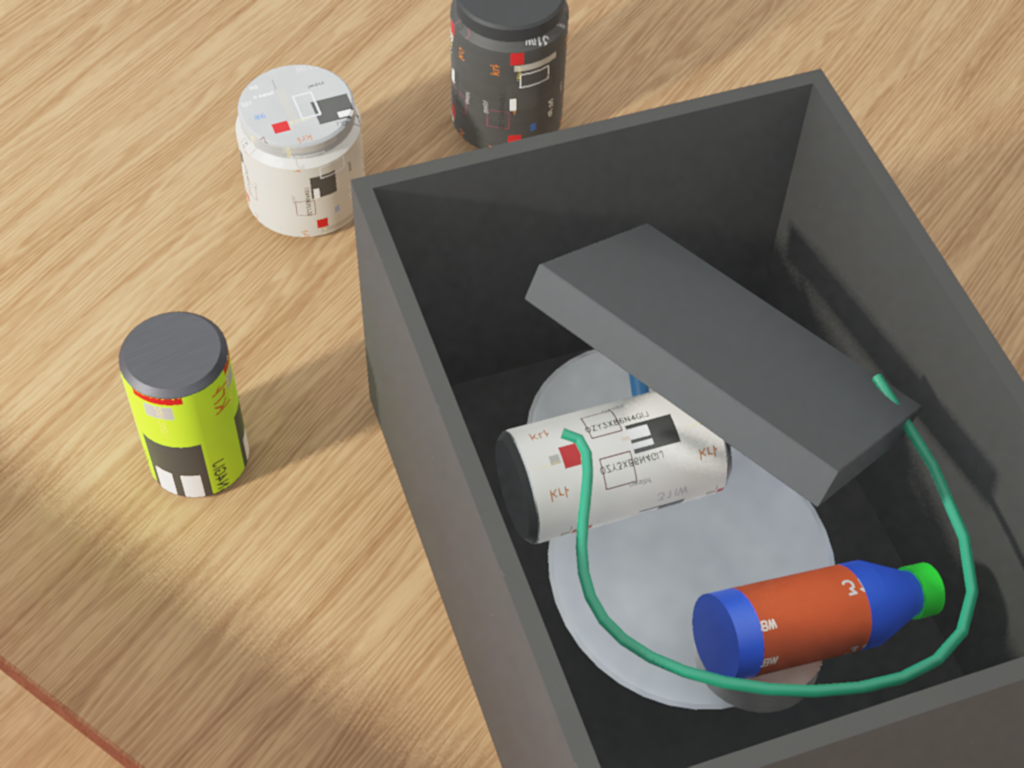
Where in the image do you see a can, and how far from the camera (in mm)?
(627, 465), 873 mm

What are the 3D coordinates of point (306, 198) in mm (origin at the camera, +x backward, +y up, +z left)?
(-1134, 133, 147)

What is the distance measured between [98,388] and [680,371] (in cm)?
44.7

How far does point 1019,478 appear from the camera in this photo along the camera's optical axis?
2.795ft

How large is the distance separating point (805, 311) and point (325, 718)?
0.415 m

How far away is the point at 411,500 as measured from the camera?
102.2 cm

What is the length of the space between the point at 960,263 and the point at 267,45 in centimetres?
57.5

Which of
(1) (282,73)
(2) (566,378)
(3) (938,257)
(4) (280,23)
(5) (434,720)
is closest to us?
(3) (938,257)

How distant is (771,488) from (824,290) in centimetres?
15.1

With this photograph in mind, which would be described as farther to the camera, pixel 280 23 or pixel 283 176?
pixel 280 23

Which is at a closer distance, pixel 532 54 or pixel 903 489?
pixel 903 489

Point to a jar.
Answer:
[300,149]

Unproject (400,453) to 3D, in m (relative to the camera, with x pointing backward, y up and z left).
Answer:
(-1.014, -0.044, 0.071)

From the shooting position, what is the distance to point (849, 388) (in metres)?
0.893

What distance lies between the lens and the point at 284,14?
1.314 metres

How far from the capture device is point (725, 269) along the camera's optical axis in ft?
3.598

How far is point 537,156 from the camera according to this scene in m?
0.937

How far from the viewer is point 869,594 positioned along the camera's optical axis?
0.854 metres

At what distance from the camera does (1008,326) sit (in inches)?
44.96
